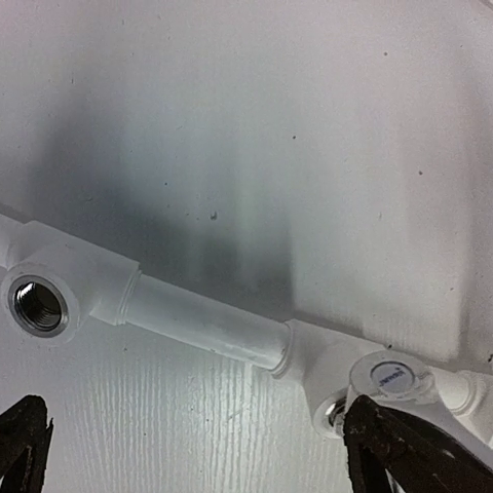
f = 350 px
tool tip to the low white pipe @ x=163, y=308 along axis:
0.073 m
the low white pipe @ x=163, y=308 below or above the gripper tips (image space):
above
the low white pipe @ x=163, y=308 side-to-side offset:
0.018 m left
